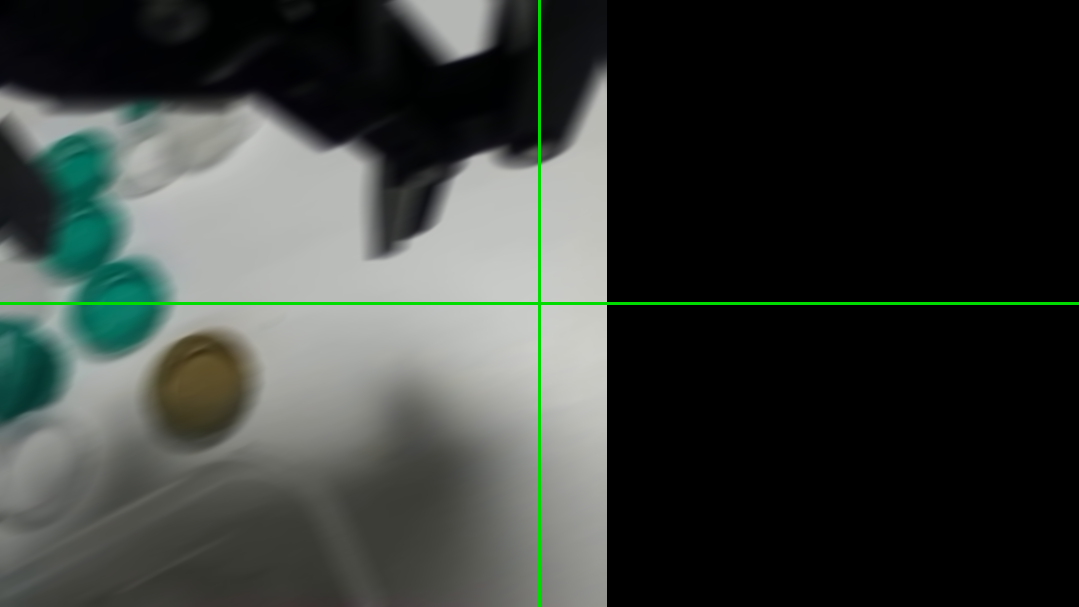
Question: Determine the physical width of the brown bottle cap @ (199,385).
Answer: Looks like 4.3 cm.

